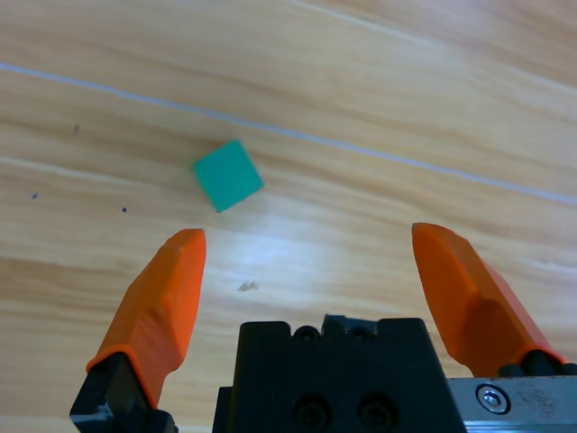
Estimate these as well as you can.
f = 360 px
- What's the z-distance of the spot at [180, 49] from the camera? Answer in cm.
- The depth is 27.3 centimetres.
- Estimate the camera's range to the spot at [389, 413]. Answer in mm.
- About 63 millimetres from the camera.
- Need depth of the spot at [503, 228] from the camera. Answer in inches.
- Close to 13.7 inches.
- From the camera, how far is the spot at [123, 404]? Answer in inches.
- It's roughly 3.0 inches from the lens.
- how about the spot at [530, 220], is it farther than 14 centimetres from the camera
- yes
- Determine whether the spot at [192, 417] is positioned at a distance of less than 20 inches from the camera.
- yes
